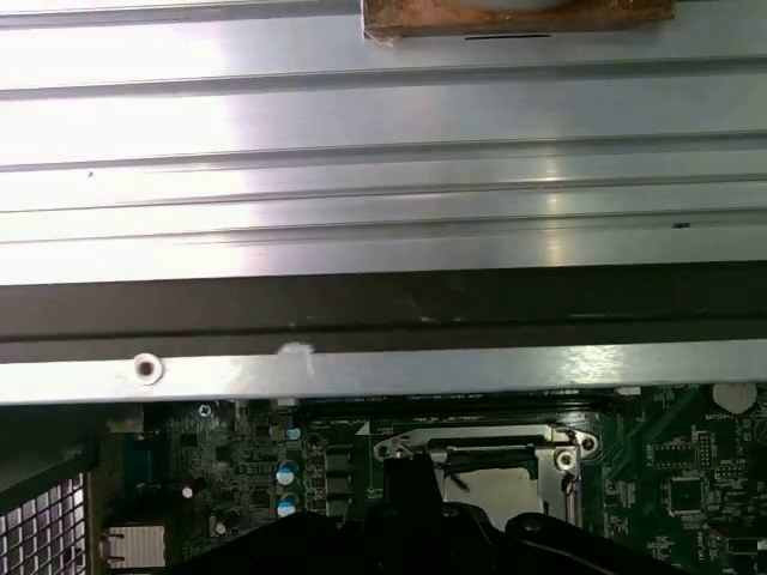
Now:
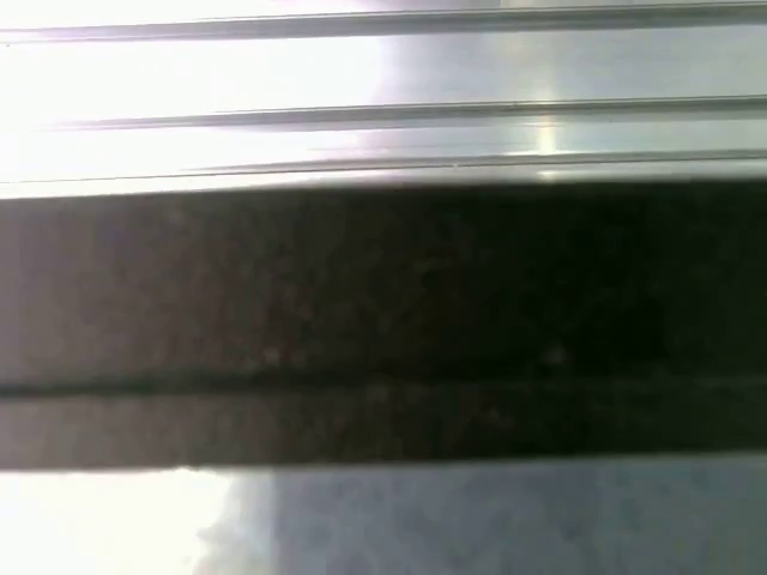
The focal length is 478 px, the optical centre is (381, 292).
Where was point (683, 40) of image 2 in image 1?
[722, 85]
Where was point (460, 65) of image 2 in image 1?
[544, 107]
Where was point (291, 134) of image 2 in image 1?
[409, 163]
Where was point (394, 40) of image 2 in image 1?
[491, 87]
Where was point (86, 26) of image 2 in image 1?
[245, 78]
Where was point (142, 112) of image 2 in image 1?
[289, 145]
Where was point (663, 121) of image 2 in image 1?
[705, 150]
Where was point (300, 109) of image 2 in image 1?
[416, 143]
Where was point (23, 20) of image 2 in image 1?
[196, 75]
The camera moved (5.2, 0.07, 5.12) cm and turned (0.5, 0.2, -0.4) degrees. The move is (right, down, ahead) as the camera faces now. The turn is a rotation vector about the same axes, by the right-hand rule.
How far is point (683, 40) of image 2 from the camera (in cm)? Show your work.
In image 1: (722, 85)
Lens distortion: small
With the camera's turn undone = (722, 85) rotated by (-0.5, -0.2, 0.4) degrees = (720, 93)
Parallax in y = 93 − 40 = 53 px
Pixels from centre = 93 − 292 = -199 px
Depth = (focal length × move down − pixels from centre × move ahead) / parallax = (478 × 0.07 − (-199) × 5.12) / 53 = (33.46 − (-1018.88)) / 53 = 1052.34 / 53 = 19.9 cm
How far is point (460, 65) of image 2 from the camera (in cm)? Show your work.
In image 1: (544, 107)
Lens distortion: small
With the camera's turn undone = (544, 107) rotated by (-0.5, -0.2, 0.4) degrees = (543, 113)
Parallax in x = 543 − 460 = 83 px
Pixels from centre = 543 − 381 = 162 px
Depth = (focal length × move right − pixels from centre × move ahead) / parallax = (478 × 5.2 − 162 × 5.12) / 83 = (2485.6 − 829.44) / 83 = 1656.16 / 83 = 20.0 cm
